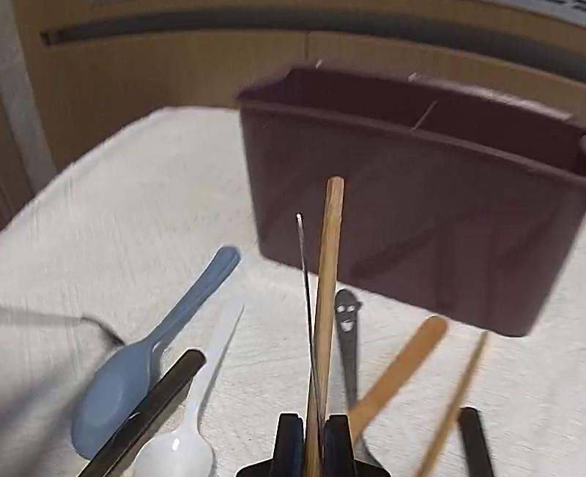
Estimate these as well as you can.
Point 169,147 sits 0.43 metres from the camera.
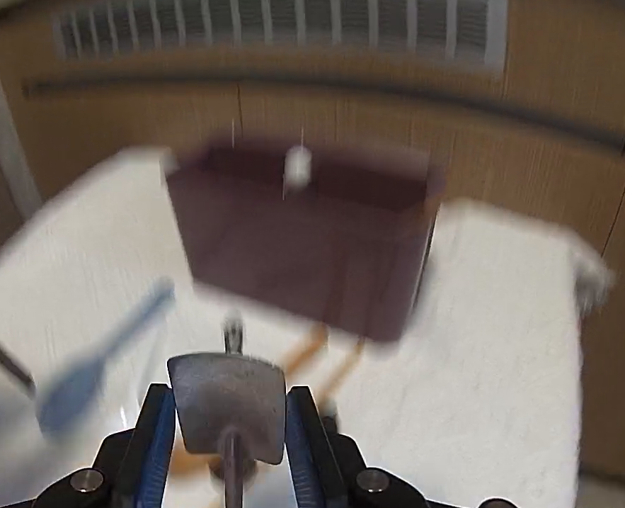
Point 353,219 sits 0.25 metres from the camera.
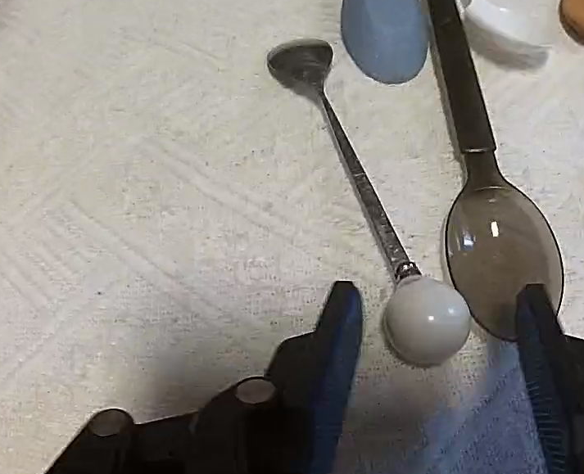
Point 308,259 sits 0.15 metres from the camera.
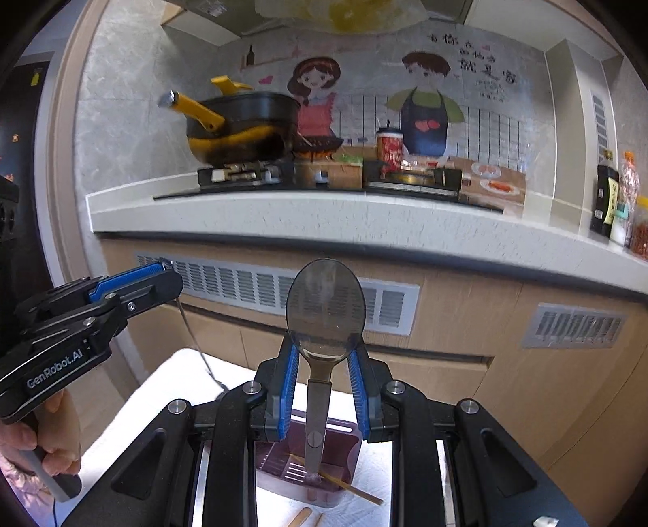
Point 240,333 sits 0.44 metres from the camera.
